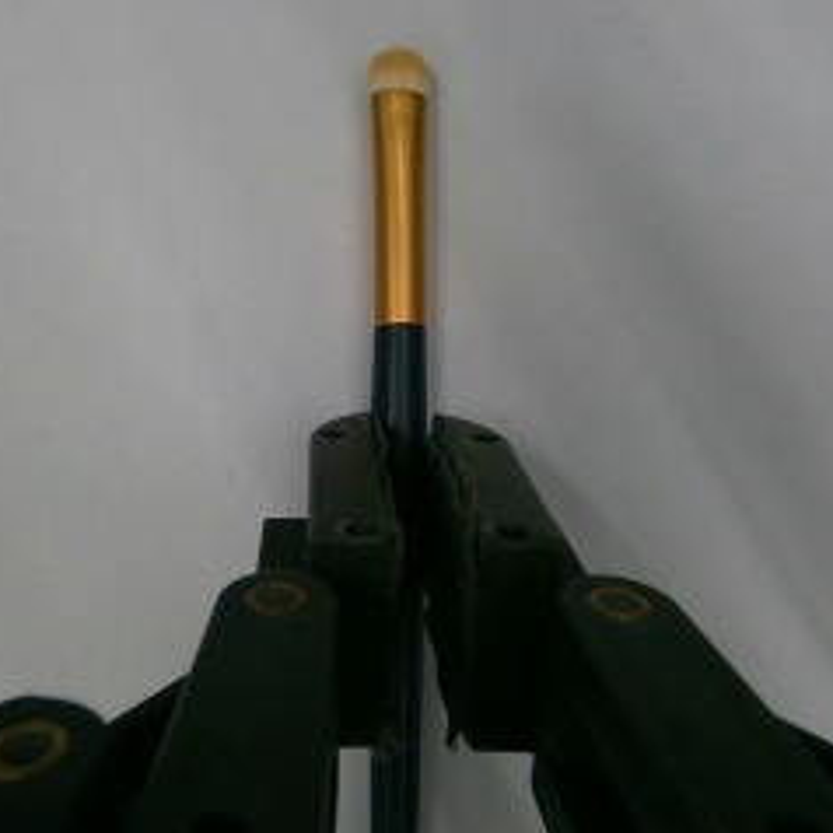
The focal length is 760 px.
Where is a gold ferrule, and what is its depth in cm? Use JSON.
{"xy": [400, 110], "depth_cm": 11.6}
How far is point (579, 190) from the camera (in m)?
0.12
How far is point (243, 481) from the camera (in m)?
0.11
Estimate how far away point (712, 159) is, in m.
0.12
